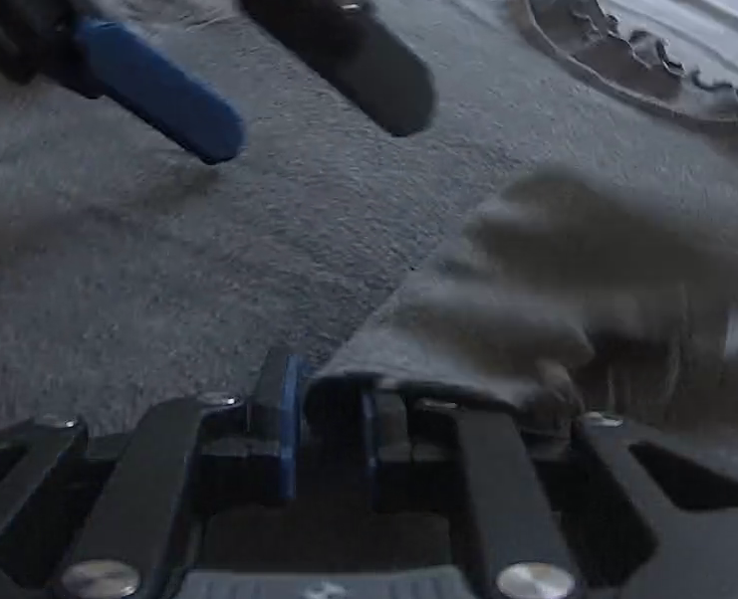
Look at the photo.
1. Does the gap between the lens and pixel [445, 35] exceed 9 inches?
yep
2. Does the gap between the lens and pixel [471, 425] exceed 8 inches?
nope
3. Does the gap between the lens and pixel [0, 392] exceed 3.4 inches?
yep
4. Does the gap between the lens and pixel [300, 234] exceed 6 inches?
yep
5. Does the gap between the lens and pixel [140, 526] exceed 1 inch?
yep
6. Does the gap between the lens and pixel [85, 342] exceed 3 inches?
yep
